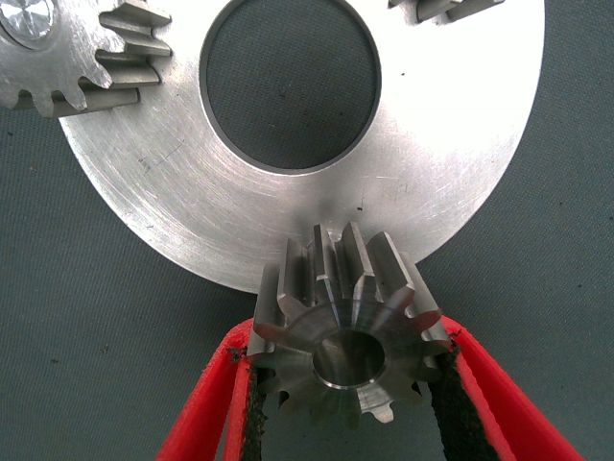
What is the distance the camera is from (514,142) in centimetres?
11.2

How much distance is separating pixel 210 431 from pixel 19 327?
13.4 centimetres

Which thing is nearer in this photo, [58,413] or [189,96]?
[189,96]

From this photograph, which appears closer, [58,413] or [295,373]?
[295,373]

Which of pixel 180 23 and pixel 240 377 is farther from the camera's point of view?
pixel 180 23

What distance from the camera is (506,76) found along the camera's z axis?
0.105 m

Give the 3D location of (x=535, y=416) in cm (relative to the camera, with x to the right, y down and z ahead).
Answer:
(3.9, 3.1, 6.2)

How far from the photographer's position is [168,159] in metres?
0.117

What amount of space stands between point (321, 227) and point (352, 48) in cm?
5.6

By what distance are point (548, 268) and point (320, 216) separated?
0.090 meters

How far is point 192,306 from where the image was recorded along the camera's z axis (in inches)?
5.71

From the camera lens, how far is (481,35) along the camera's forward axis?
100 mm

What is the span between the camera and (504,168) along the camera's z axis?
0.115 meters

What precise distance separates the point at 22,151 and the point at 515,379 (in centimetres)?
21.0

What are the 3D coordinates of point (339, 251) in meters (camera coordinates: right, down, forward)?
(0.007, 0.003, 0.089)

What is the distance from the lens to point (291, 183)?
0.119 metres

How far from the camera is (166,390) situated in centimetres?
16.4

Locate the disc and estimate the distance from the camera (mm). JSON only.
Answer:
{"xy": [192, 211], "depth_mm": 124}
